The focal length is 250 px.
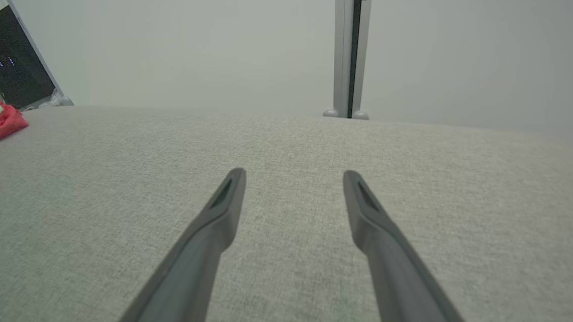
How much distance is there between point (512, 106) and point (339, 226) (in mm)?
530

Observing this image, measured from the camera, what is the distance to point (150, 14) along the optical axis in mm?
601

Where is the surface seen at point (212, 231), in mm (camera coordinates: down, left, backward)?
(22, 22, -76)

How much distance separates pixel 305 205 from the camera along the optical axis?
171mm

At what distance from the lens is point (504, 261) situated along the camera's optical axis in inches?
4.91

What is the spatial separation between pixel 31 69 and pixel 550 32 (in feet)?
6.77

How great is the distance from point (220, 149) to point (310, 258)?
14.8 cm

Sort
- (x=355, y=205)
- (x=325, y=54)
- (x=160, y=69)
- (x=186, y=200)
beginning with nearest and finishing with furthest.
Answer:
(x=355, y=205) → (x=186, y=200) → (x=325, y=54) → (x=160, y=69)

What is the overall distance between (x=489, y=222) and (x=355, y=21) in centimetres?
45.8

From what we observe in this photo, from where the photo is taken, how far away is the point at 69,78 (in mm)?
831

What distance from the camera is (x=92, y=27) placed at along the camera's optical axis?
0.68 meters

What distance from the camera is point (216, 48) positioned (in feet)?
1.95

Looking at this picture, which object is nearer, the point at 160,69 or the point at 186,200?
the point at 186,200

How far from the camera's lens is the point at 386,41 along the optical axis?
1.540 feet

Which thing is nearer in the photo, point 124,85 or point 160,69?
point 160,69

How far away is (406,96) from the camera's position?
1.684 ft

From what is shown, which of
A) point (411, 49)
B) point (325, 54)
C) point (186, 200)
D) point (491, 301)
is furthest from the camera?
point (325, 54)

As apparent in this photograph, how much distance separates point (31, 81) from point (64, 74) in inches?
34.14

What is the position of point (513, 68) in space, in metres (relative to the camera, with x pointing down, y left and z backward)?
(-0.171, -0.416, -0.419)

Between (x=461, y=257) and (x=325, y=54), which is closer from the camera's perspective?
(x=461, y=257)

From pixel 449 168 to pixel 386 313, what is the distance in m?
0.17

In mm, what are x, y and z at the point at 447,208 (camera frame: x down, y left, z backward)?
(32, -108, -159)

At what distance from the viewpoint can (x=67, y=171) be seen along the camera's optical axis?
0.781 feet
